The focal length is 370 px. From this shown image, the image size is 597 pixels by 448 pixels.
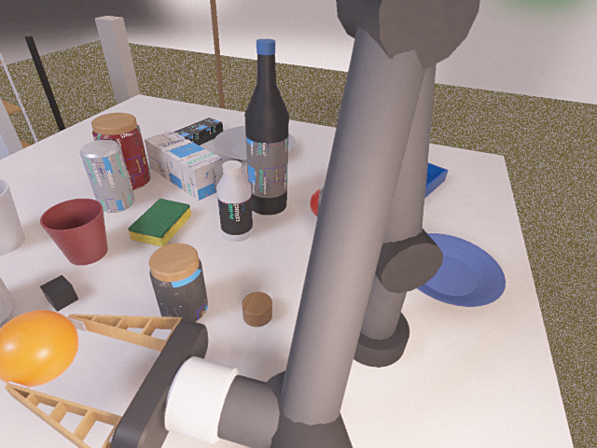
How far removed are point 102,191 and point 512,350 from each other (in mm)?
702

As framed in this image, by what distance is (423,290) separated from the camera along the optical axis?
1.810 ft

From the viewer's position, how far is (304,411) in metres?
0.29

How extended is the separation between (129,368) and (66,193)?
1.505 feet

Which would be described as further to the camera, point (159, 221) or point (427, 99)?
point (159, 221)

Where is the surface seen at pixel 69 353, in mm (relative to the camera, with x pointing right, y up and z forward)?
(-215, -121, 349)

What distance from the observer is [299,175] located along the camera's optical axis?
842 millimetres

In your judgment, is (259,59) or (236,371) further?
(259,59)

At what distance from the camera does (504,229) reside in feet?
2.34

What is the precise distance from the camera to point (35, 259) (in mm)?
598

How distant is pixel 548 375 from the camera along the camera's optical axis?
47.1 cm

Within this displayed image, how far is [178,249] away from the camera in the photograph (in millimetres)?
481

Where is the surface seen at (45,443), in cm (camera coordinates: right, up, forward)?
(-26.3, -22.8, 38.6)

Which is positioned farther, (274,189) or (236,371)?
(274,189)

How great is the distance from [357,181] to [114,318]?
0.965 feet

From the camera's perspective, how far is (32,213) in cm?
69.5

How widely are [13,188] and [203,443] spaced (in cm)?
67.8

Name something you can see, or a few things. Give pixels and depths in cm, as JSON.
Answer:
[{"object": "cup", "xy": [81, 239], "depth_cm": 55.5}, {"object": "block", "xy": [59, 292], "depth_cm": 50.9}, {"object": "bottle", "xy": [267, 136], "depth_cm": 62.0}, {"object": "jar", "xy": [129, 142], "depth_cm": 70.9}]
